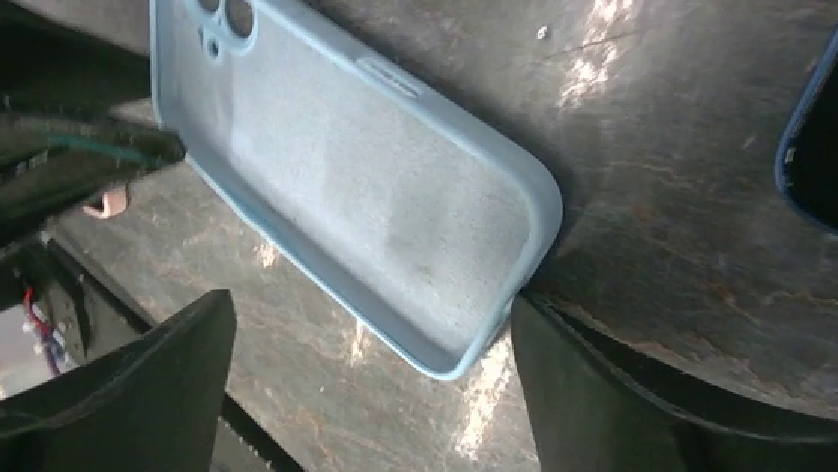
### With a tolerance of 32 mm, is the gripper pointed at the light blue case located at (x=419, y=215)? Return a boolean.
true

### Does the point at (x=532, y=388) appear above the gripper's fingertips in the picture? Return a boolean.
false

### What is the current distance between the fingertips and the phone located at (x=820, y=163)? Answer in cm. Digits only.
9.6

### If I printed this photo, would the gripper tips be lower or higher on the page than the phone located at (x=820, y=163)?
lower

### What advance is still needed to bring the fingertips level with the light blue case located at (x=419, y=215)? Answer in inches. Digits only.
1.0

